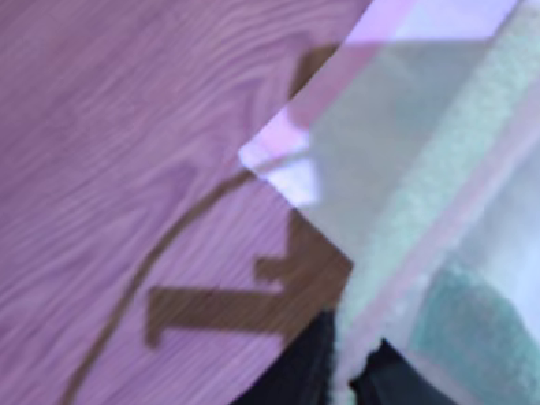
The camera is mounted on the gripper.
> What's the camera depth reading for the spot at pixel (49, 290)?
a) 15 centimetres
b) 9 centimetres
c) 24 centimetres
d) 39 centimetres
c) 24 centimetres
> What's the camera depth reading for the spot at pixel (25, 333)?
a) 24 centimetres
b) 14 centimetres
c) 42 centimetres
a) 24 centimetres
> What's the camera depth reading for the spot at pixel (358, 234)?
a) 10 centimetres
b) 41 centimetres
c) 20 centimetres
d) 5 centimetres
c) 20 centimetres
